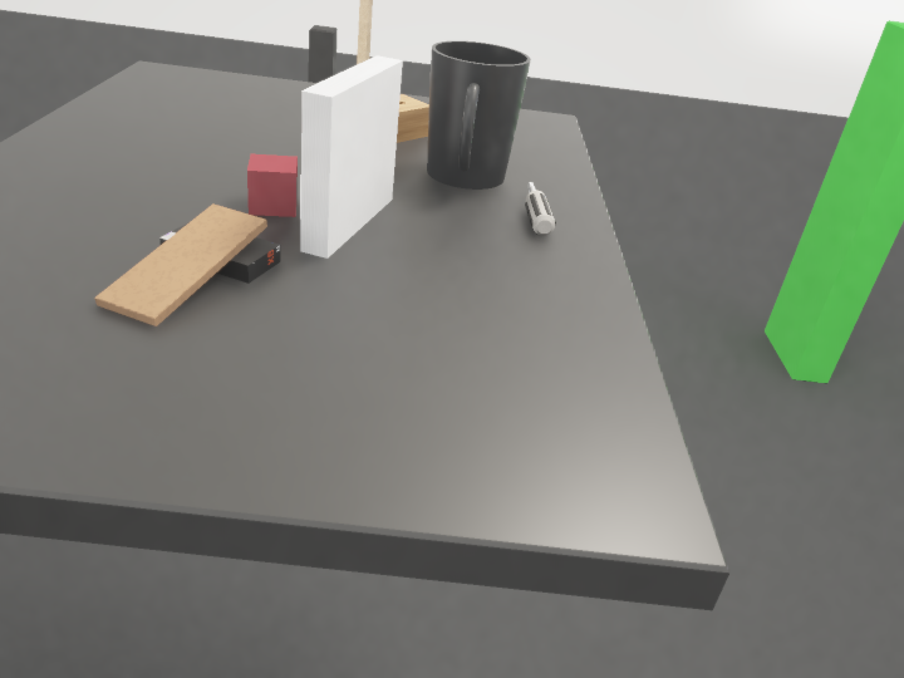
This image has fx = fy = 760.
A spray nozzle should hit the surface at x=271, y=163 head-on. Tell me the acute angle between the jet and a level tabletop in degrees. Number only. 90
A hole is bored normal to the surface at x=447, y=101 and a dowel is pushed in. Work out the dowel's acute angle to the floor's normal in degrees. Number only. 87
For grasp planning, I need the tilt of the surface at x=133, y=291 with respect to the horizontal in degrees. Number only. 10
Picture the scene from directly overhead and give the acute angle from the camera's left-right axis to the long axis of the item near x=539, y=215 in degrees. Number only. 88
